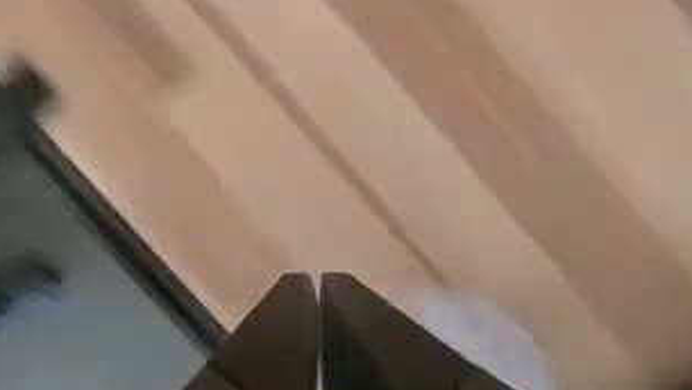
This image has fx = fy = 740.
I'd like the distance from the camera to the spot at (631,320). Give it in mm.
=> Around 315 mm.
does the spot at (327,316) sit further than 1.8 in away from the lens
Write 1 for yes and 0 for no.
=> 1
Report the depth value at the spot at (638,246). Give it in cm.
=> 30.2 cm.
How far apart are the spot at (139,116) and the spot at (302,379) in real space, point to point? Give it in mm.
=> About 264 mm, straight-line.
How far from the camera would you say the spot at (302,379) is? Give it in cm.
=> 7.2 cm.
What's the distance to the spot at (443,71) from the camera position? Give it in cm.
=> It's 28.7 cm away.
